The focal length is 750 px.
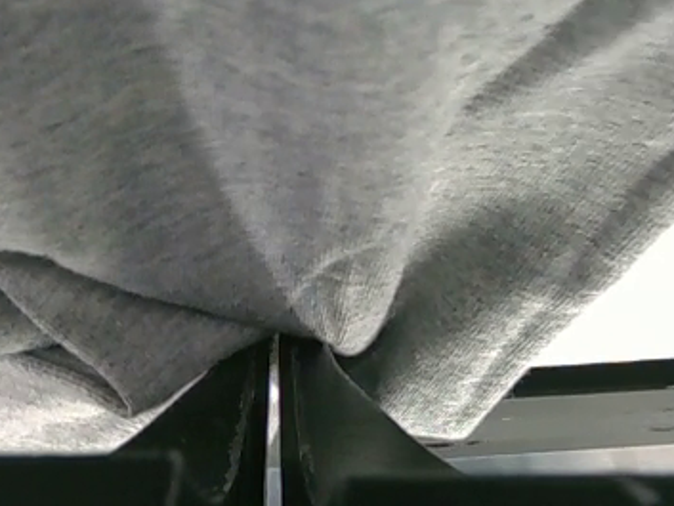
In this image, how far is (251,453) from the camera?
7.7cm

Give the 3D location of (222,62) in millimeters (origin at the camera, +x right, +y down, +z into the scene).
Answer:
(-17, -28, 108)

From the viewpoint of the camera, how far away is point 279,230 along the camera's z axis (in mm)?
133

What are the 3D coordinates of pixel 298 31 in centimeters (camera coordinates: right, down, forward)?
(-0.5, -3.1, 10.3)

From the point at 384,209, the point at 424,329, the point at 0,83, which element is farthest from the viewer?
the point at 424,329

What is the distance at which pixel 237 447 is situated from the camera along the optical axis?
79 millimetres

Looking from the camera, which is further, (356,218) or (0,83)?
(356,218)

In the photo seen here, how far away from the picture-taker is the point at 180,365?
144 millimetres

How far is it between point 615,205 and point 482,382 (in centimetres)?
4.9

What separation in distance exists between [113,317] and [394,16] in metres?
0.08

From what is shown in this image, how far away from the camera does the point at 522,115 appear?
0.12m

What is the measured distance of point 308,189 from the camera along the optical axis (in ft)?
0.41

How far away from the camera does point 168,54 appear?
0.11m

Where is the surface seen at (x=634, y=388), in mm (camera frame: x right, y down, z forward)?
(101, 46, 263)

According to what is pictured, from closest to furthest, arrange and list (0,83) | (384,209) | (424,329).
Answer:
(0,83) < (384,209) < (424,329)

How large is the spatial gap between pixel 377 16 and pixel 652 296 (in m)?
0.12

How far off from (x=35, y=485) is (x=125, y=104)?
8.8 cm

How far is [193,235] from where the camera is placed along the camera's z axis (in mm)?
132

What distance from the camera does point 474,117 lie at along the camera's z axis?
0.406 ft

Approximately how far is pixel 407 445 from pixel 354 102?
0.05m

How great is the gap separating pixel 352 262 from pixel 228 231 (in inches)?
0.95

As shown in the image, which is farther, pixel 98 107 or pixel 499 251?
pixel 499 251

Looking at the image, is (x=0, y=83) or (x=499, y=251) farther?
(x=499, y=251)
